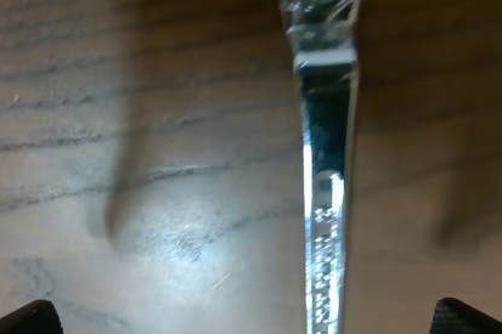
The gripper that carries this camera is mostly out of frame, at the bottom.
Question: Left or right of the gripper: the shiny metal wrench?
Answer: Right.

Question: How far ahead of your fingertips is the shiny metal wrench, counting only the way the gripper faces? Roughly is fine.
Answer: 11 millimetres.

Question: What's the image-vertical offset of the shiny metal wrench from the gripper's line in the wrist camera? Roughly is fine.
Answer: Up 70 millimetres.

